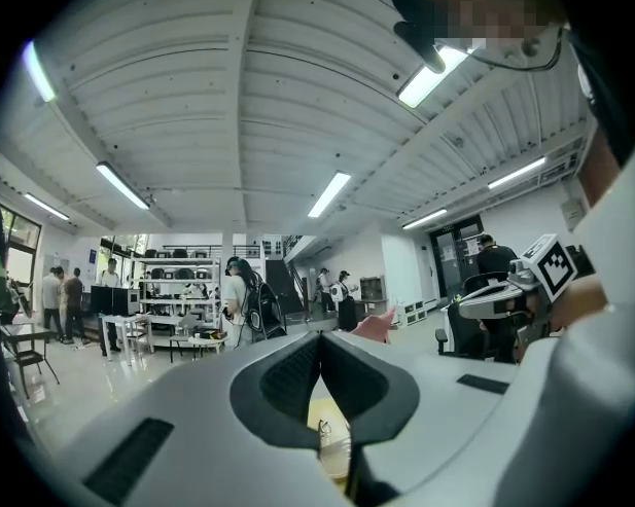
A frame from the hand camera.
depth reading for the spot at <328, 221> (centimeters): 386
extra depth of the spot at <454, 259> over the spot at <291, 116> (centimeters): 267
closest to lens, the spot at <429, 314> or the spot at <252, 284>: spot at <252, 284>
more distant of the spot at <362, 219> / the spot at <412, 225>: spot at <362, 219>
d(the spot at <454, 259>, the spot at <362, 219>) (centimeters): 327
true distance the spot at <429, 314> to the spot at <328, 221> (centimeters): 387
